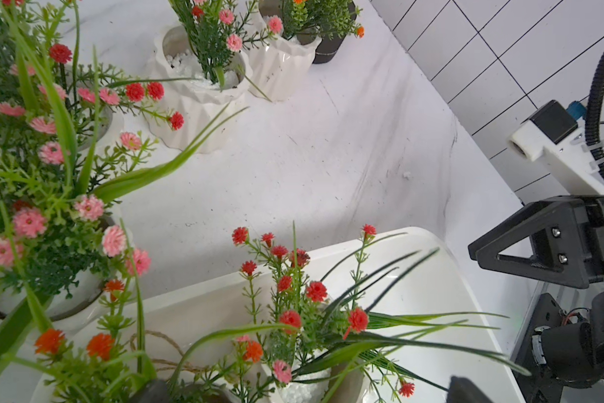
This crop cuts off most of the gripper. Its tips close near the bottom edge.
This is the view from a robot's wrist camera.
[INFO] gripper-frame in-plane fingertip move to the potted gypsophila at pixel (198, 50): left by 8.1 cm and up by 7.1 cm
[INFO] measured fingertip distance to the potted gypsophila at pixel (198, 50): 25.1 cm
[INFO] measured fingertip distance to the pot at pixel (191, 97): 24.1 cm
